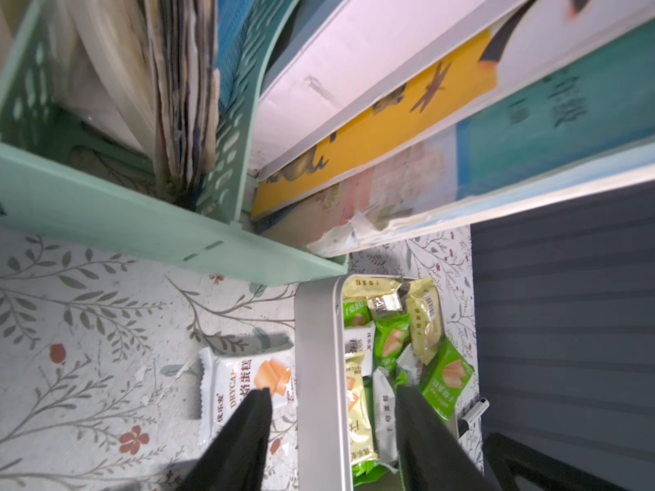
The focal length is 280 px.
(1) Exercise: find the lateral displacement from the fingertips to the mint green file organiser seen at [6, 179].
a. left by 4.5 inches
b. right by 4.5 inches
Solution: a
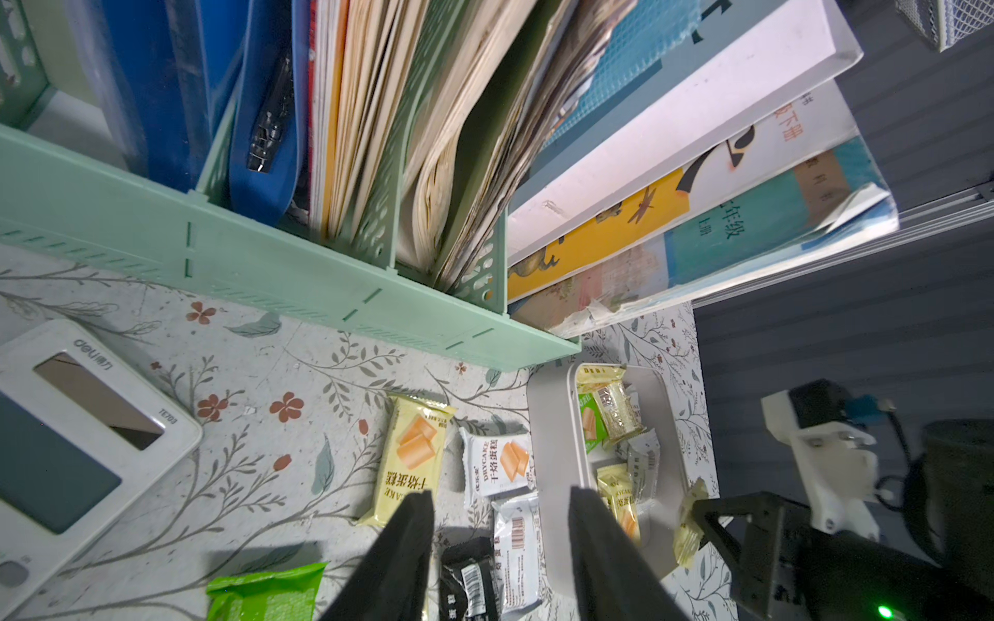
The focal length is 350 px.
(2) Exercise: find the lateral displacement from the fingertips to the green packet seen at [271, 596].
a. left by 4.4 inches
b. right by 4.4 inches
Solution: a
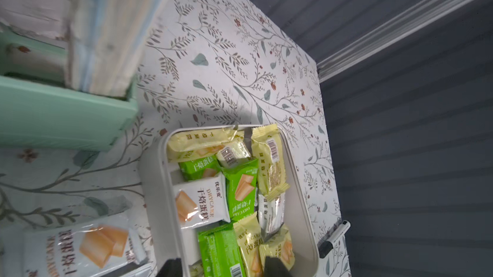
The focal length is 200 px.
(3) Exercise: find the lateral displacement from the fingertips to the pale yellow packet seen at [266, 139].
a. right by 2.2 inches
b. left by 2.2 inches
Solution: a
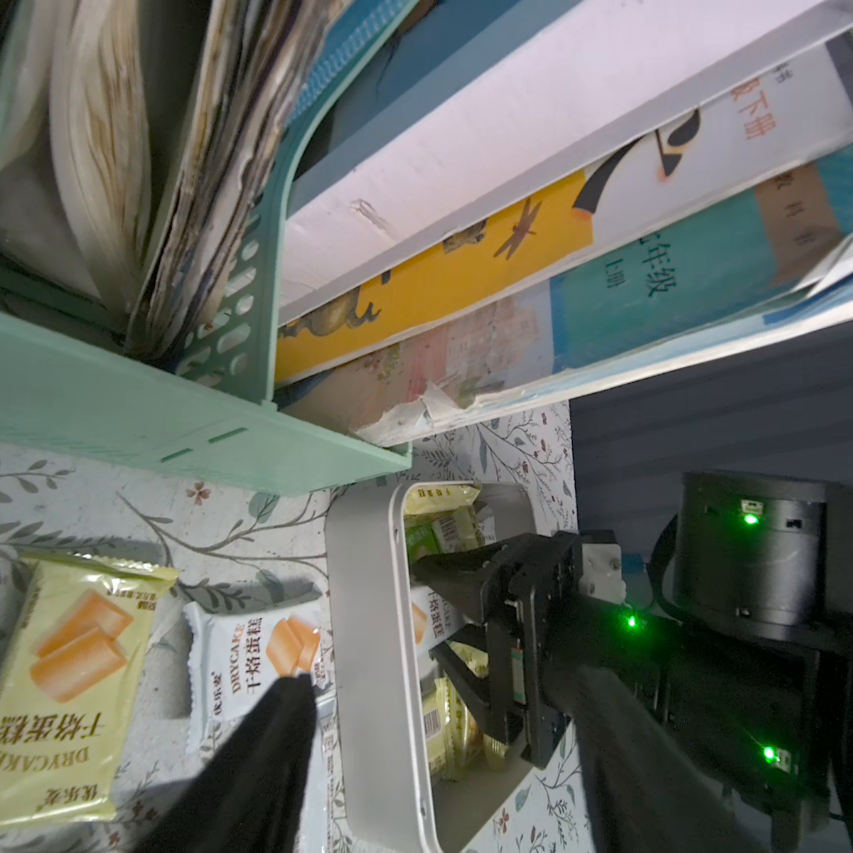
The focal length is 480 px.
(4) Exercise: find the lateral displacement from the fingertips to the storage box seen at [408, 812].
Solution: left by 0.6 inches
